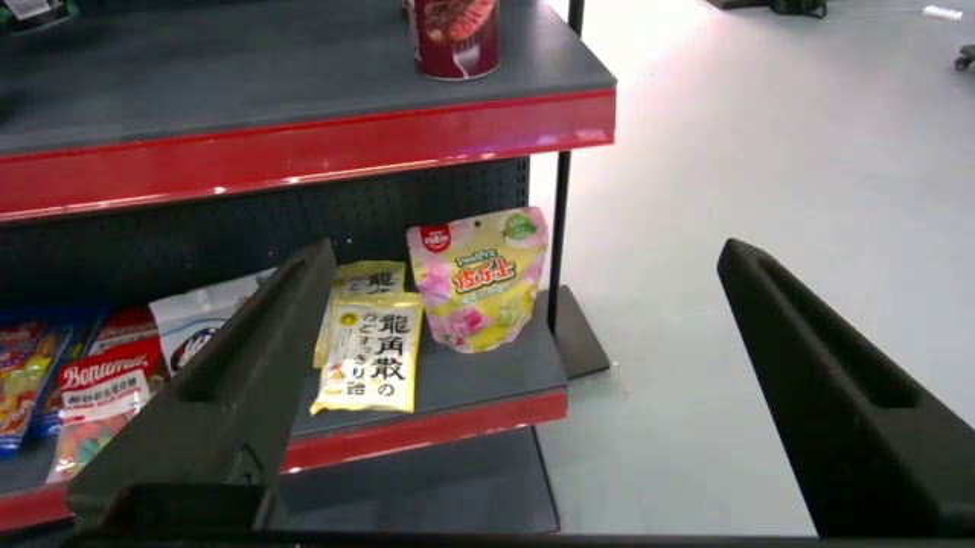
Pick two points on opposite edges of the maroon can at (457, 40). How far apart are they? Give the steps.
True span ≈ 6.2 cm
Edges: (413, 40), (498, 40)
Apparent span = 498 - 413 = 85 px
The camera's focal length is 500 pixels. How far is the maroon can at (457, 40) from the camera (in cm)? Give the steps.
Depth = focal length × true span / apparent span = 500 × 6.2 / 85 = 36.5 cm
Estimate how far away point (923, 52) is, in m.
2.722
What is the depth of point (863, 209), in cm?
181.8
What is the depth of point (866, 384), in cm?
8.6
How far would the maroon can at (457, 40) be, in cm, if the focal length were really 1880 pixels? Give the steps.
Depth = focal length × true span / apparent span = 1880 × 6.2 / 85 = 137.1 cm
